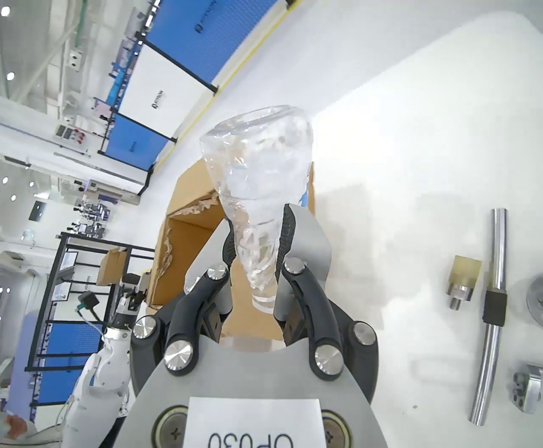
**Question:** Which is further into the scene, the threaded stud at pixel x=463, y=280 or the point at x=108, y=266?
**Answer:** the point at x=108, y=266

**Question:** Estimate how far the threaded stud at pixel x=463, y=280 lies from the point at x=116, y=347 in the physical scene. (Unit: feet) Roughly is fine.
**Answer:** approximately 2 feet

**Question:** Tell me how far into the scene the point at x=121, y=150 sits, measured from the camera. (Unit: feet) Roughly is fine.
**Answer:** approximately 14 feet

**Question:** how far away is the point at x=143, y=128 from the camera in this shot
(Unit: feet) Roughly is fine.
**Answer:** approximately 12 feet

